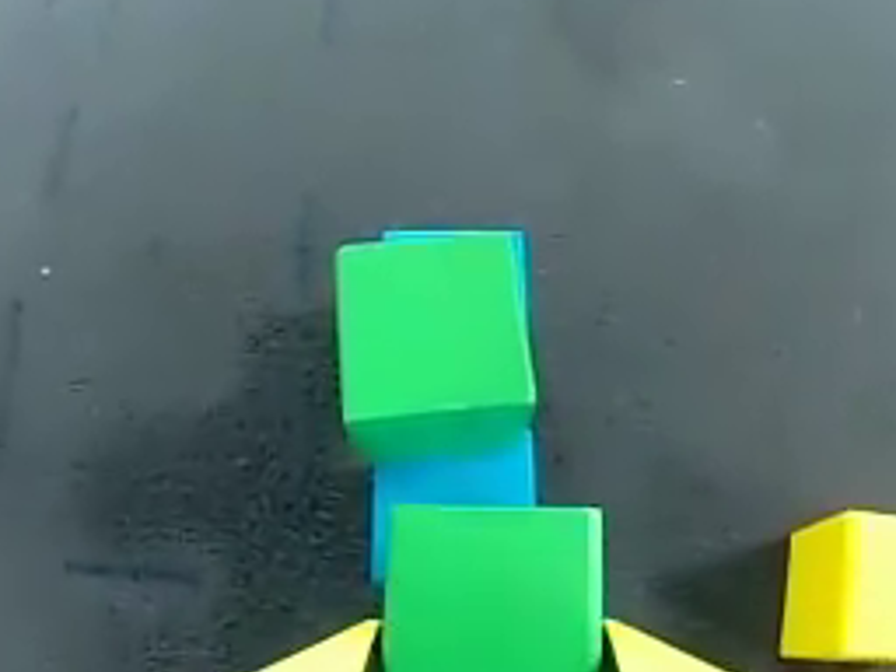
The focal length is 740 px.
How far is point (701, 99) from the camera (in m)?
0.22
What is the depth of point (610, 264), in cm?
19.2
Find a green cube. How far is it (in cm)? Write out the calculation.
Position in the image: (498, 610)
Opposite edges: (383, 617), (603, 617)
Size in pixels = 603 - 383 = 220 px
Physical size ≈ 3.1 cm
Depth = focal length * physical size / size in pixels = 740 * 3.1 / 220 = 10.4 cm
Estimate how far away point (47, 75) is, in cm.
21.2
